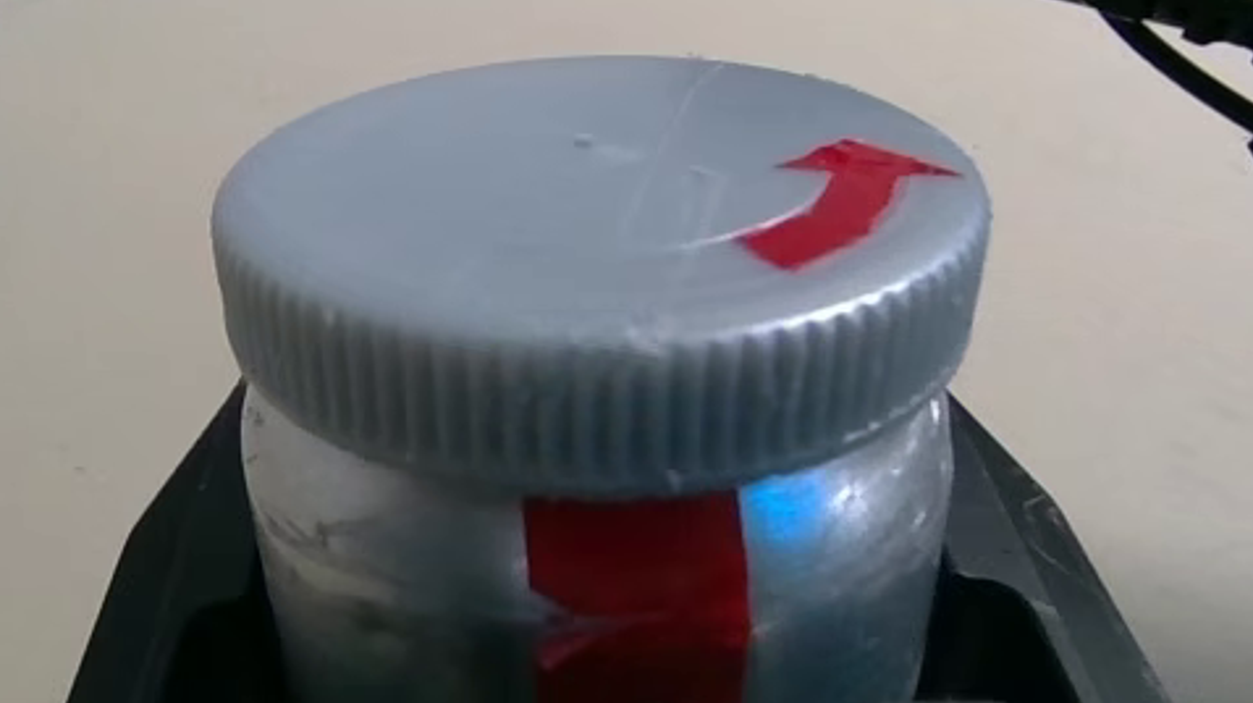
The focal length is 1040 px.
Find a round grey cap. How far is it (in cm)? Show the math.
Position in the image: (585, 274)
Opposite edges: (218, 276), (979, 276)
Span in pixels = 979 - 218 = 761 px
Real span: about 5.4 cm
Distance from the camera = focal length * real span / span in pixels = 1040 * 5.4 / 761 = 7.4 cm
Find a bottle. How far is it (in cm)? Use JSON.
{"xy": [598, 334], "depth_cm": 6.2}
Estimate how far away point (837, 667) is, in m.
0.074
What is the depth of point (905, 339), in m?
0.068
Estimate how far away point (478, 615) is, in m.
0.070
